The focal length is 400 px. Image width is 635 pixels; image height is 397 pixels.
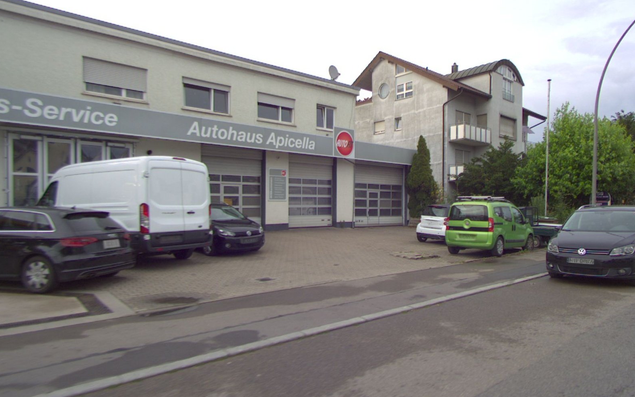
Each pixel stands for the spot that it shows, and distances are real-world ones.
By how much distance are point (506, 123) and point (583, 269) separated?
25.6 metres

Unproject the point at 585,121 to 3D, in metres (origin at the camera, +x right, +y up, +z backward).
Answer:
(15.28, 4.20, -22.22)

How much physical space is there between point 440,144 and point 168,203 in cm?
2293

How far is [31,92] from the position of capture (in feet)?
40.0

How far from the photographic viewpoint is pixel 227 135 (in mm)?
16067

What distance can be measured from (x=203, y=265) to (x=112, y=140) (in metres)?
7.28

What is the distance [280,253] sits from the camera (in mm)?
12011

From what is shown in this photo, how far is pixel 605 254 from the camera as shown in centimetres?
758

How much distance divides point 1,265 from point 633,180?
84.1 ft

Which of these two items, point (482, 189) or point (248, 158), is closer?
point (248, 158)

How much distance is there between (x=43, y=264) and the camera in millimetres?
6872

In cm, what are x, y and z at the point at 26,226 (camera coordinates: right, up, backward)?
(-540, -51, -766)

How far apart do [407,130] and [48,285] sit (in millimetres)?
27149

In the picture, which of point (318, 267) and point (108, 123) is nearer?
point (318, 267)

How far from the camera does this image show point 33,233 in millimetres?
7047

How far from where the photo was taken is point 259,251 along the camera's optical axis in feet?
40.5

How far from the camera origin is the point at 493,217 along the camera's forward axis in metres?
11.9

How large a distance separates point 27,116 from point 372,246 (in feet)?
37.0

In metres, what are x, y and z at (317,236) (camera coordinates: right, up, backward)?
(0.00, -1.51, -16.48)

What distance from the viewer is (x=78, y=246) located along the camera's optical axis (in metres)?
6.93

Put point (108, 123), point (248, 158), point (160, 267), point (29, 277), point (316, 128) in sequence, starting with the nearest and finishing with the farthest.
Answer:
point (29, 277), point (160, 267), point (108, 123), point (248, 158), point (316, 128)

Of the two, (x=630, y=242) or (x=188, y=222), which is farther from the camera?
(x=188, y=222)

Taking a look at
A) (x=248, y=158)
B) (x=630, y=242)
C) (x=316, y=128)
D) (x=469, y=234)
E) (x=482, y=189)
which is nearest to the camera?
(x=630, y=242)
